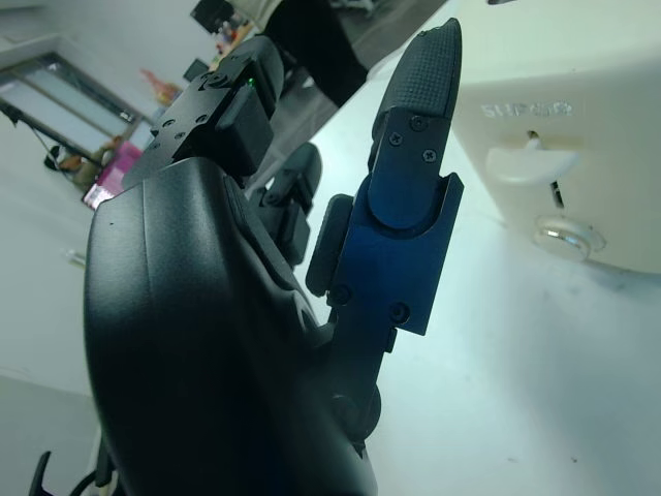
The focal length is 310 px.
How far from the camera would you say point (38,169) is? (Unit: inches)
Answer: 81.2
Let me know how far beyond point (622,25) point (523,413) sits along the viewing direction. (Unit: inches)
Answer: 3.9
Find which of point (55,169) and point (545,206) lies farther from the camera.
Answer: point (55,169)
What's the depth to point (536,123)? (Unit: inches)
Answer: 4.7
